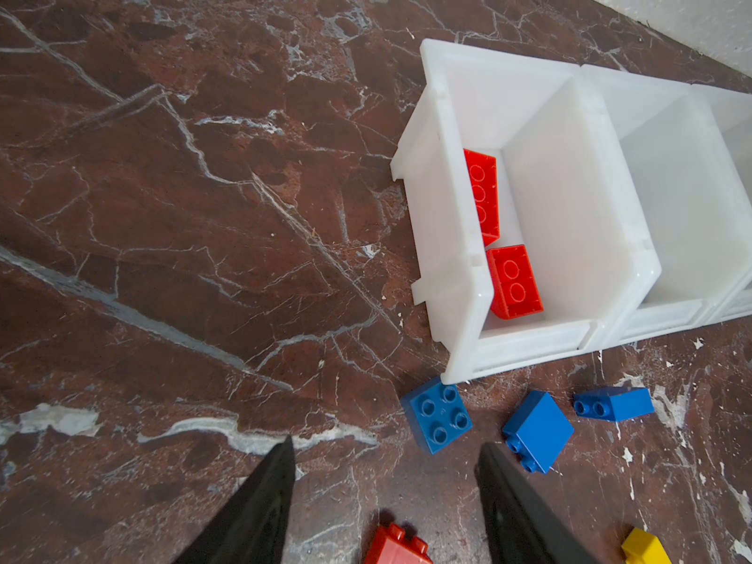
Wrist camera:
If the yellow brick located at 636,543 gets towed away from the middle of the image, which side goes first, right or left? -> Right.
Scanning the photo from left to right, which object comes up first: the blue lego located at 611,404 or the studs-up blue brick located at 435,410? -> The studs-up blue brick.
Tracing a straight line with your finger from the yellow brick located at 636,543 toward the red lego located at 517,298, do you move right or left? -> Left.
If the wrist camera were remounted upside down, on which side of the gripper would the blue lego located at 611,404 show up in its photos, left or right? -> Left.
